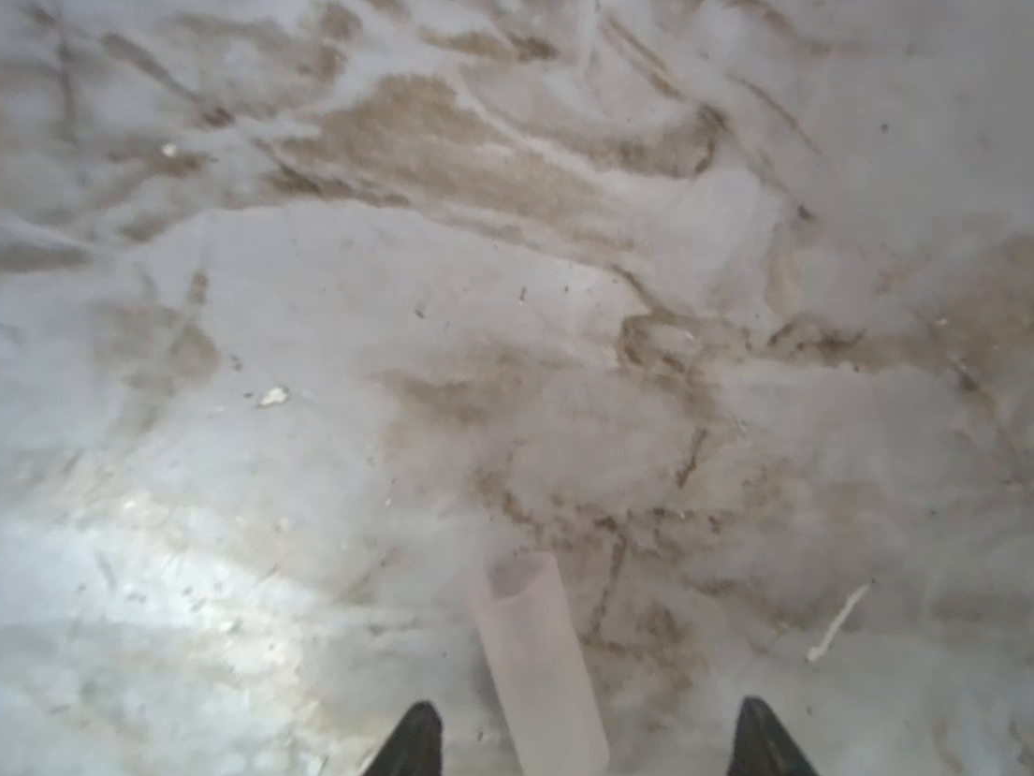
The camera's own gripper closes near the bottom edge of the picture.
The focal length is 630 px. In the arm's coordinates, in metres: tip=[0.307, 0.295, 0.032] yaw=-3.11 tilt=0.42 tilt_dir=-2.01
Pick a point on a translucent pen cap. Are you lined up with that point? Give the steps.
Translucent pen cap: pixel (539, 680)
Where the gripper would land: (573, 669)
Offset right in the picture ≈ -0.006 m
Offset up in the picture ≈ -0.001 m
Picture right, in the arm's axes = (cos(yaw), sin(yaw)) = (cos(-3.11), sin(-3.11)) = (-1.000, -0.032)
Picture up, in the arm's axes = (-sin(yaw), cos(yaw)) = (0.032, -1.000)
Move = offset right × picture right + offset up × picture up = -0.006 × (-1.000, -0.032) + (-0.001) × (0.032, -1.000) = (0.006, 0.001) m
Target = tip + move = (0.307, 0.295) + (0.006, 0.001) = (0.313, 0.296) m
Length of the move = √(0.006² + 0.001²) = 0.006 m
Lined up (within 0.02 m)? 0.006 < 0.02, so yes
